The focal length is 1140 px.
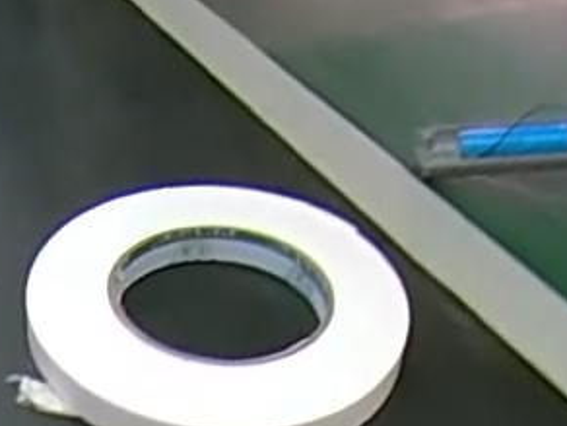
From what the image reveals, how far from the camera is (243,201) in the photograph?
448 mm

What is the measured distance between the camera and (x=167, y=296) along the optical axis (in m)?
0.441

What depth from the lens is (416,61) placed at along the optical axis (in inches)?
26.59

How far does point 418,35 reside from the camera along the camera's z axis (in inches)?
26.37

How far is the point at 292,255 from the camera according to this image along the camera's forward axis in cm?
43.6

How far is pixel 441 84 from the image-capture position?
689 mm

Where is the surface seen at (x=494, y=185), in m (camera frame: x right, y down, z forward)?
(0.095, -0.012, 0.530)

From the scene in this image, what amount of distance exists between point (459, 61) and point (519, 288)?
278 millimetres

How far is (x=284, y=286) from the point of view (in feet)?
1.452

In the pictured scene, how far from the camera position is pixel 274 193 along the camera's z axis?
17.55 inches

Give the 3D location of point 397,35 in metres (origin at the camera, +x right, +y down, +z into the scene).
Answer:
(0.065, -0.103, 0.673)

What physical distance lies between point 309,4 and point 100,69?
266 mm

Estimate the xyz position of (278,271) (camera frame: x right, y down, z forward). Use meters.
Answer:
(-0.002, 0.022, 0.438)

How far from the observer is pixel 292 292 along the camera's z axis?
443 mm
